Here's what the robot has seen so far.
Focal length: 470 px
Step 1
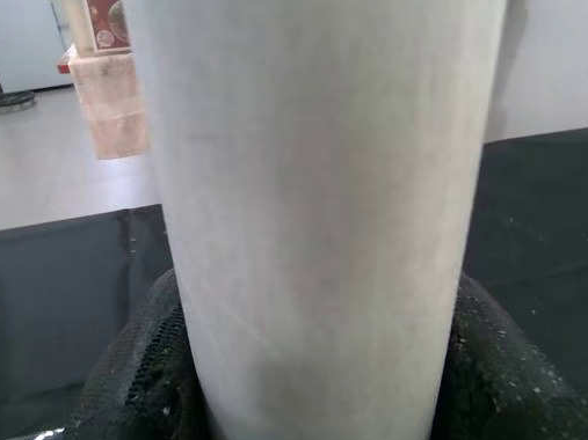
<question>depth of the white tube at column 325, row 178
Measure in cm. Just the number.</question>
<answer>5.2</answer>
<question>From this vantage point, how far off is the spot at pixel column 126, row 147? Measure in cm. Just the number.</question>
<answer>90.0</answer>
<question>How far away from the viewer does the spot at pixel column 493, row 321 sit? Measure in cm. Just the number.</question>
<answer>6.7</answer>
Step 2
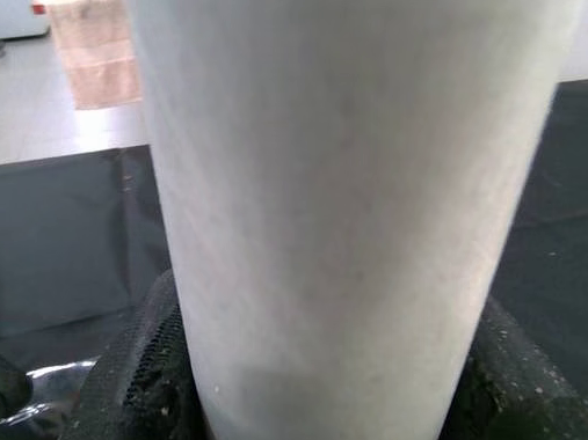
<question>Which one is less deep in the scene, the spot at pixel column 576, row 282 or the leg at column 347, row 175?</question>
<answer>leg at column 347, row 175</answer>
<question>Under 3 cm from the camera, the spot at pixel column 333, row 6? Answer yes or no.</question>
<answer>no</answer>
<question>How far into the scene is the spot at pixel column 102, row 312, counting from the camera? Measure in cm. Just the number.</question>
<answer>23.8</answer>
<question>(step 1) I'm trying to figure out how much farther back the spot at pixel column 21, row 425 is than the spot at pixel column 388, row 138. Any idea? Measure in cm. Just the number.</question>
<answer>17.6</answer>
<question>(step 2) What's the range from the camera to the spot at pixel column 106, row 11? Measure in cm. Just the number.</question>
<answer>75.4</answer>
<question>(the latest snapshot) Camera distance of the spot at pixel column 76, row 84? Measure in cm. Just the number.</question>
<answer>81.5</answer>
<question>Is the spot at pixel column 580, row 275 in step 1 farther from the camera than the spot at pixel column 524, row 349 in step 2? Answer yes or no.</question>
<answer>yes</answer>
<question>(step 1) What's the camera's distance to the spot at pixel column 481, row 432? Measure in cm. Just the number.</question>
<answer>5.9</answer>
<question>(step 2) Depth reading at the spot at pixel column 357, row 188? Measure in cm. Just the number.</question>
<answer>5.1</answer>
